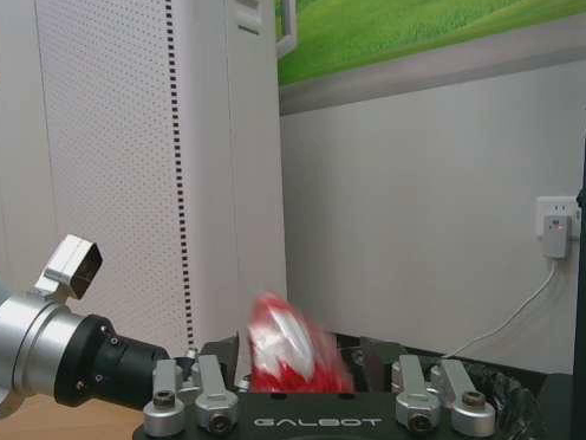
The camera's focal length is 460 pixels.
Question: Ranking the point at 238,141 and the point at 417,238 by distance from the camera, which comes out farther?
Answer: The point at 417,238 is the more distant one.

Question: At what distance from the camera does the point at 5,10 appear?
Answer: It's 52.8 inches away.

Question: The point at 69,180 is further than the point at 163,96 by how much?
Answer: 10.3 inches.

